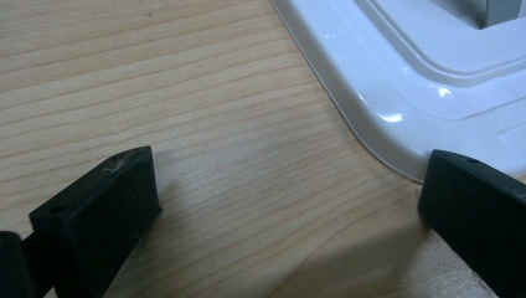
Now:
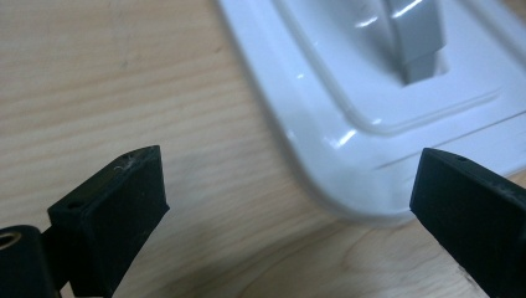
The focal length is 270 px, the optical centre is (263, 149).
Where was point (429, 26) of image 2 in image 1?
out of view
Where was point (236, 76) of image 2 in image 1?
[277, 24]
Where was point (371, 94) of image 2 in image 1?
[442, 38]
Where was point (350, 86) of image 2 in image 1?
[416, 29]
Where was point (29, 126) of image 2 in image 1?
[44, 76]
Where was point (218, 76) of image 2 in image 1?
[257, 24]
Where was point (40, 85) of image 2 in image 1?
[57, 35]
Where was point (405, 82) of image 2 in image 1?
[480, 24]
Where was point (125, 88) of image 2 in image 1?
[152, 38]
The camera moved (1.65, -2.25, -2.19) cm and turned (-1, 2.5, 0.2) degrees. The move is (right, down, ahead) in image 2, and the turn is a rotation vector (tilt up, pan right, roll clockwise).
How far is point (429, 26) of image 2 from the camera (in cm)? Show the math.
Same point in image 1: out of view, so can't triangulate
Depth by eye ≈ 13.2 cm
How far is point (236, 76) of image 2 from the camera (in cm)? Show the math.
Same point in image 1: (277, 24)
Lens distortion: small
With the camera's turn undone = (277, 24) rotated by (1, -2.5, -0.2) degrees = (265, 18)
Shift in y = 18 - 76 = -58 px
Pixels from centre = 18 - 149 = -131 px
Depth = (focal length · move down - pixels from centre · move ahead) / shift = (270 · (-2.25) - (-131) · (-2.19)) / (-58) = (-607.5 - 286.89) / (-58) = -894.39 / (-58) = 15.4 cm
